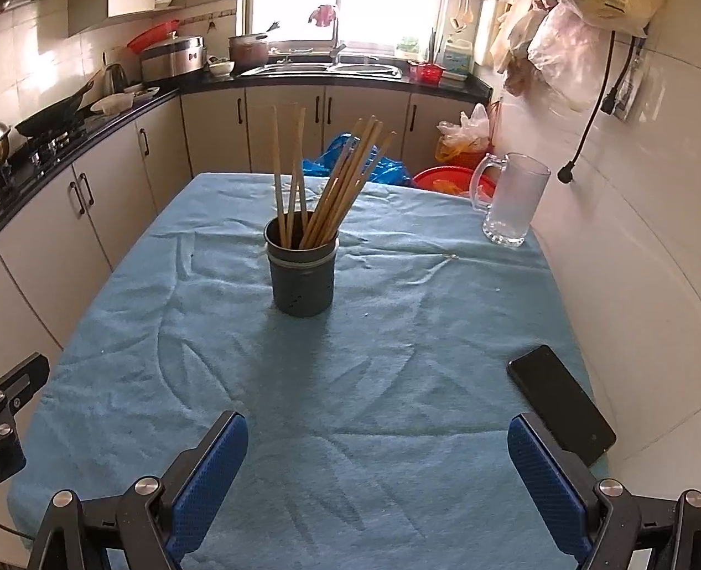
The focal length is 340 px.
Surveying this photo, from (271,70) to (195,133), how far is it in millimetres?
494

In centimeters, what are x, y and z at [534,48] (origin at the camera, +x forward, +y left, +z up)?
(51.9, -37.4, 52.6)

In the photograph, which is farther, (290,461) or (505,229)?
(505,229)

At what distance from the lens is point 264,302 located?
0.420m

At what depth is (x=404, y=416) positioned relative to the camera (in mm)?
319

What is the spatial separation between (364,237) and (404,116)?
109.1 centimetres

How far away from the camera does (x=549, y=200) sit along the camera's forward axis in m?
0.742

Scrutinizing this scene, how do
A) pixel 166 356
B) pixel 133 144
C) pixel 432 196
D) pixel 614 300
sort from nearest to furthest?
pixel 166 356
pixel 614 300
pixel 432 196
pixel 133 144

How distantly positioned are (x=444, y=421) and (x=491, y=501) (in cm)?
9.8

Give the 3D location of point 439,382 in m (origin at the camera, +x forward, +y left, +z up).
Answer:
(0.350, -0.096, -0.106)

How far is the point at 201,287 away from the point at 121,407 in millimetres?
192

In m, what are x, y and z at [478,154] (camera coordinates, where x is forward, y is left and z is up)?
(1.195, -0.486, 0.523)

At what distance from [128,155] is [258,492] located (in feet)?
4.494

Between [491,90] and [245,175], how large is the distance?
1142 mm

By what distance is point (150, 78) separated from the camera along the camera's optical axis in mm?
1225

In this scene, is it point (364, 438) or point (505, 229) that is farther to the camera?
point (505, 229)

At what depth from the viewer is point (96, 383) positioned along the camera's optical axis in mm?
310

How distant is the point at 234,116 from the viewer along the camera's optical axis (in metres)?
1.415

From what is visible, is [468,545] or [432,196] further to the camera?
[432,196]

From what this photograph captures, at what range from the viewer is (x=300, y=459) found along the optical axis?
0.281 m

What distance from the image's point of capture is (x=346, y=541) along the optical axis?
0.743 feet

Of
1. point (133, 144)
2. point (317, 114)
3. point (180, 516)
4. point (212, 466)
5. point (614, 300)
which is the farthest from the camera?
point (317, 114)

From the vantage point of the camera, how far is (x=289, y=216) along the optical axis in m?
0.382
